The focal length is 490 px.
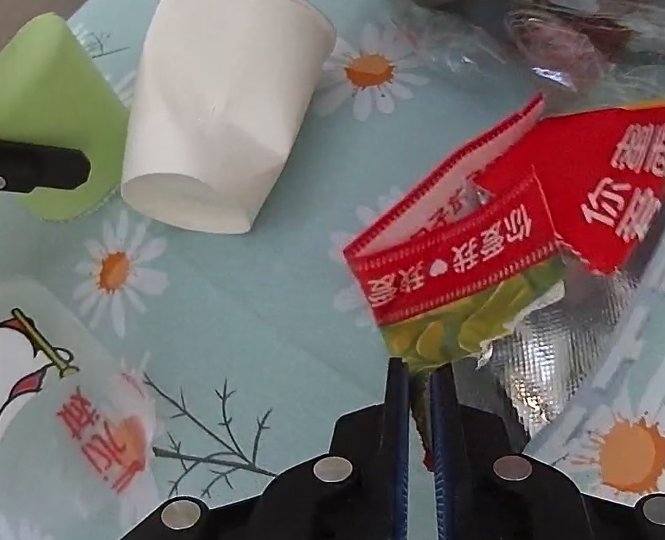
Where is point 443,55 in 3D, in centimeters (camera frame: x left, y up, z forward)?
(-4.7, 9.5, 19.8)

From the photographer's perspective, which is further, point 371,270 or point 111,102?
point 111,102

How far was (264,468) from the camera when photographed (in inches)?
6.36

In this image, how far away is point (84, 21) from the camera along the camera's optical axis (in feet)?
1.00

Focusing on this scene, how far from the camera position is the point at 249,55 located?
0.560ft

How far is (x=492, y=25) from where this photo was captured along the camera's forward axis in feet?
0.48

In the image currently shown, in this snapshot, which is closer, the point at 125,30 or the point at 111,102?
the point at 111,102

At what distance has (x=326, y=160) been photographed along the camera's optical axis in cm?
20.2

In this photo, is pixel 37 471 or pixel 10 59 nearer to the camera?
pixel 10 59

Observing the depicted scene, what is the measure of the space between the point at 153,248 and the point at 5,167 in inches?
3.00

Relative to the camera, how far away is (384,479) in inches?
3.17

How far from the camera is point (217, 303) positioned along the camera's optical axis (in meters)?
0.19

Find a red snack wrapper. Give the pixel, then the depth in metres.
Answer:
(522, 233), 0.124 metres

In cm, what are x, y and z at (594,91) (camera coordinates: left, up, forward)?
(-8.6, 6.0, 13.9)

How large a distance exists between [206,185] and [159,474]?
11.0 cm

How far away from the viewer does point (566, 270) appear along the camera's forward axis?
10.9cm

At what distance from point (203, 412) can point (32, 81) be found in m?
0.14

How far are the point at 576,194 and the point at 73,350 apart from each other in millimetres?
208
